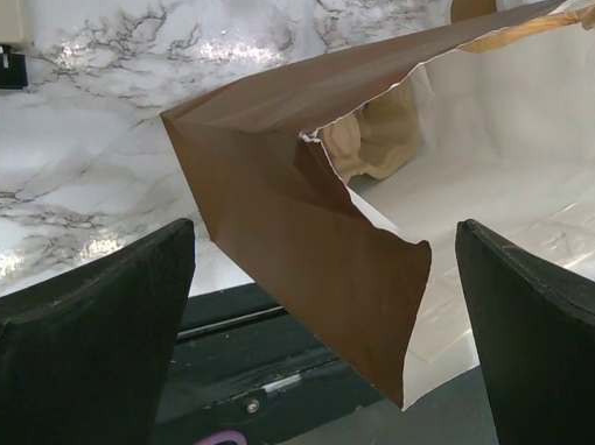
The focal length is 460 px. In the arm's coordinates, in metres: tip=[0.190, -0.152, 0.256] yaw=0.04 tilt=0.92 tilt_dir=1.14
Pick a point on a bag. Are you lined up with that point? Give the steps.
Bag: at (564, 135)
Spot straight below the gripper: (182, 172)
Gap right in the picture ≈ 0.193 m
Gap up in the picture ≈ 0.029 m
Picture right, in the arm's axes = (cos(yaw), sin(yaw)) = (cos(0.04), sin(0.04)) = (0.999, 0.040)
Picture up, in the arm's axes = (-sin(yaw), cos(yaw)) = (-0.040, 0.999)
Move = gap right × picture right + gap up × picture up = 0.193 × (0.999, 0.040) + 0.029 × (-0.040, 0.999) = (0.192, 0.037) m
Goal = tip + move = (0.190, -0.152) + (0.192, 0.037) = (0.382, -0.115) m
Length of the move = √(0.192² + 0.037²) = 0.196 m
Lined up (within 0.02 m)? 0.196 ≥ 0.02, so no
